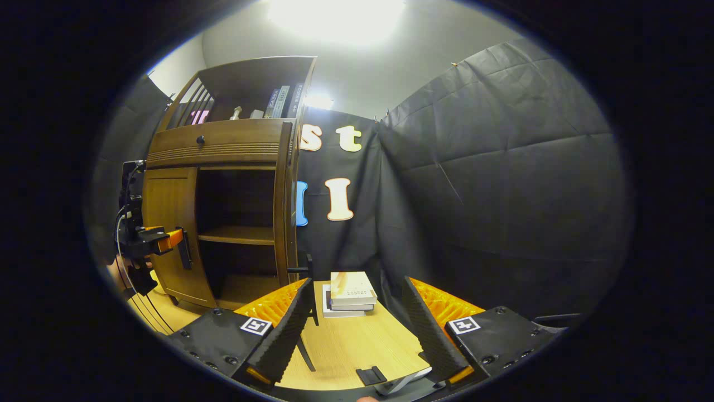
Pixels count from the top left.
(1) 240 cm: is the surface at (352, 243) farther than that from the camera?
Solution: nope
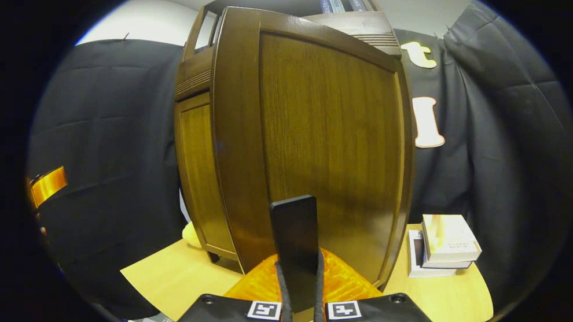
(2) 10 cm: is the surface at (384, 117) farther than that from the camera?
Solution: yep
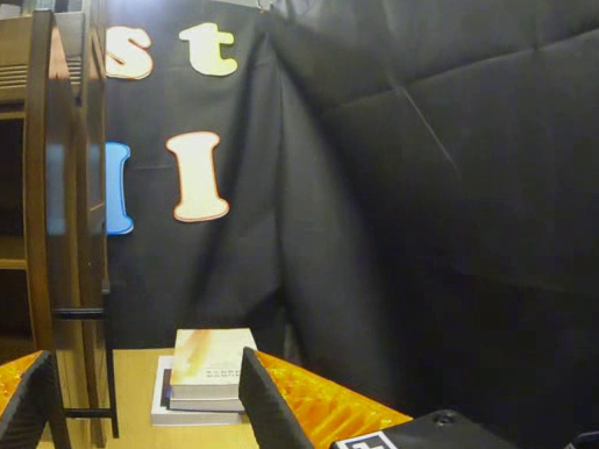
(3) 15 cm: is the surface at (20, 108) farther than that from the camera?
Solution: yep
